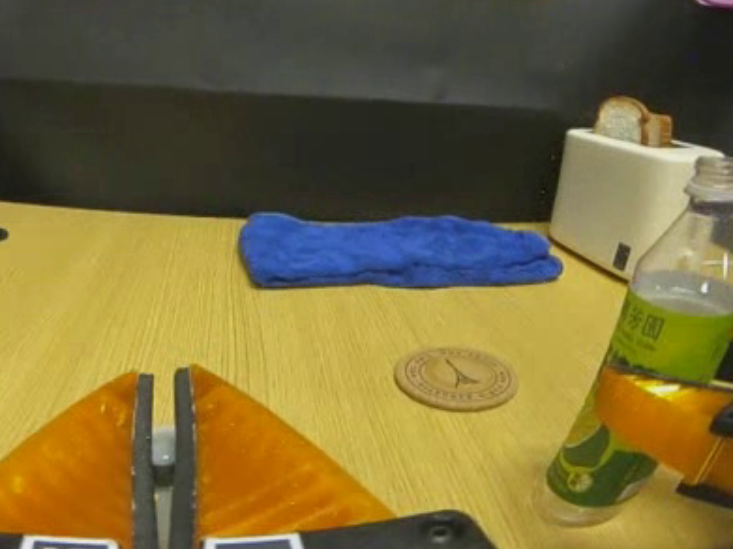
How far does point (398, 229) lie from the point of view of this shot? (Unit: mm) A rough figure will do. 683 mm.
Camera-to-point (495, 454) range? (Unit: mm) A rough figure will do. 352 mm.
Give the depth of point (207, 250) relative to the camera. (Unit: mm) A rough figure will do. 639 mm.
Compare point (591, 456) with point (653, 6): which one is closer to the camera? Point (591, 456).
Distance, point (495, 454) to point (591, 456)? (Unit: mm) A rough figure will do. 100 mm.
From the camera, how far is point (162, 120)? (Unit: mm) A rough figure will do. 686 mm.
depth of point (2, 133)
(Unit: mm) A rough figure will do. 668 mm.
